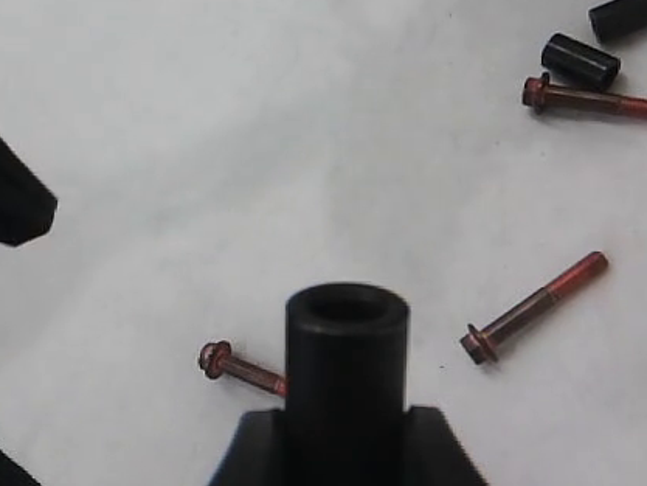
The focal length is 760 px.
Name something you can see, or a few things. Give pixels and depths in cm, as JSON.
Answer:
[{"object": "black sleeve", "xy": [346, 347], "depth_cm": 10.2}]

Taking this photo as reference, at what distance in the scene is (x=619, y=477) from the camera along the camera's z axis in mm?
315

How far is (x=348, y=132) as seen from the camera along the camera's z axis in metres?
0.427

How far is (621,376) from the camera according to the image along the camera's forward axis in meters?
0.328

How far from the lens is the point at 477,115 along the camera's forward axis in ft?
1.309

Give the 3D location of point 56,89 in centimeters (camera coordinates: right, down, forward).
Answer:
(-18.5, -10.7, 53.4)

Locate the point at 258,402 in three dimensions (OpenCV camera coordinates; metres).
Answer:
(-0.033, 0.081, 0.391)

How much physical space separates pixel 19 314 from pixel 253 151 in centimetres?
17.9

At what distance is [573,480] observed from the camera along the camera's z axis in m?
0.321

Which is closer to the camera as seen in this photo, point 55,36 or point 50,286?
point 50,286

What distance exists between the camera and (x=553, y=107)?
1.259 feet

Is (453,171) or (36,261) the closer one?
(453,171)

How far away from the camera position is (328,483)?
10.7 cm

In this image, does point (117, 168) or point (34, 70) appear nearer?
point (117, 168)

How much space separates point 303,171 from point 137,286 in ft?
0.390

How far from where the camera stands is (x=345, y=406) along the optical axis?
0.104 meters

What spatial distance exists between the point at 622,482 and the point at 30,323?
343 mm

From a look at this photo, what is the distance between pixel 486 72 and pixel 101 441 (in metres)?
0.288
